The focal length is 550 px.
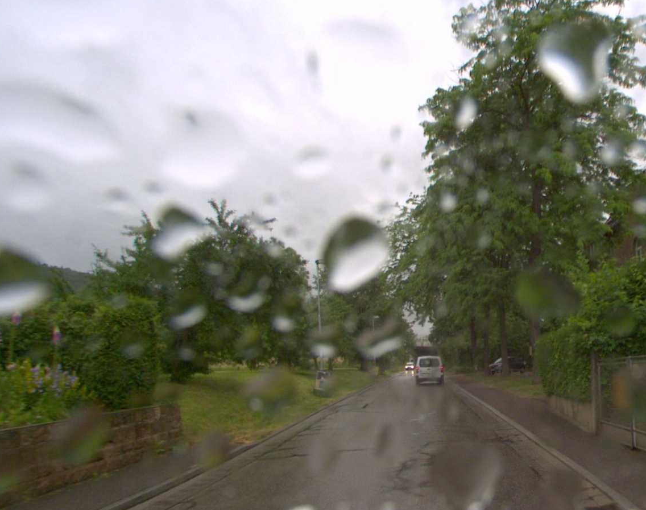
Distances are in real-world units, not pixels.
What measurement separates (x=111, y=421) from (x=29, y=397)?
1183 millimetres

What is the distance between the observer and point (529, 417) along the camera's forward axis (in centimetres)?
1212

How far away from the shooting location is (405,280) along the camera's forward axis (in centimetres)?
4890

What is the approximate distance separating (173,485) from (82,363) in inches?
149

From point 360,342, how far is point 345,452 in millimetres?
52504

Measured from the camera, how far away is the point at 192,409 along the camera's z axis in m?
14.9

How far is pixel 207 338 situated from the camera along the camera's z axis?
20.1m

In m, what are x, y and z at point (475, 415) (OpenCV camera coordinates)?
(4.00, 4.13, 13.78)

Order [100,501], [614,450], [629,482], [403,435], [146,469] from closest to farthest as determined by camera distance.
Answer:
[629,482], [100,501], [614,450], [146,469], [403,435]

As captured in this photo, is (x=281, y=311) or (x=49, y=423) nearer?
(x=49, y=423)

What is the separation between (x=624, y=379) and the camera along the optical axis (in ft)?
29.8

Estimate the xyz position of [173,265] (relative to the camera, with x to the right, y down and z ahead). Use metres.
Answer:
(-4.51, 0.48, 19.60)

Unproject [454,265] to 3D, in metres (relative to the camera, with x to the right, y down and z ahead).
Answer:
(7.18, 0.43, 29.49)

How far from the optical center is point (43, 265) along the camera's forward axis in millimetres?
18400

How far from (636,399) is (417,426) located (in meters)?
4.92

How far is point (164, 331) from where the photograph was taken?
1139cm

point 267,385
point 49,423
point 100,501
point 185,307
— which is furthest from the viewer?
point 267,385

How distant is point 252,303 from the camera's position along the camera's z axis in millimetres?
18110

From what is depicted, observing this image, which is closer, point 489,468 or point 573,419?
point 489,468

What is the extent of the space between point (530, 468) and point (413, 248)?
35.1 meters

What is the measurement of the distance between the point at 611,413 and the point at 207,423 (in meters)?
9.45

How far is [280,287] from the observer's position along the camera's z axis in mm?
19349

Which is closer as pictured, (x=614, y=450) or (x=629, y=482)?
(x=629, y=482)
